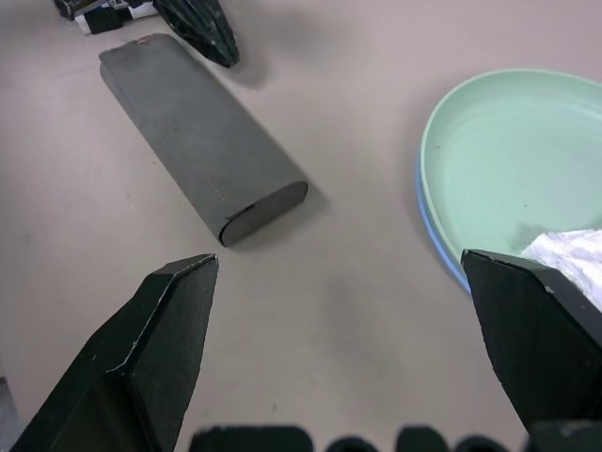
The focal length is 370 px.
Q1. I'd like the distance from the camera to the point at [33, 190].
A1. Approximately 0.230 m

Q2. i need the depth for the point at [556, 189]
A2. Approximately 0.240 m

Q3. What is the distance between the point at [556, 189] and the point at [535, 96], measured point to point?
A3. Approximately 0.073 m

Q4. Is the point at [526, 354] more remote from the camera than the point at [466, 202]? Reply YES or NO.
A4. NO

Q5. For this image, determine the depth of the point at [125, 345].
A5. Approximately 0.062 m

Q6. For this image, determine the depth of the point at [535, 96].
A6. Approximately 0.263 m

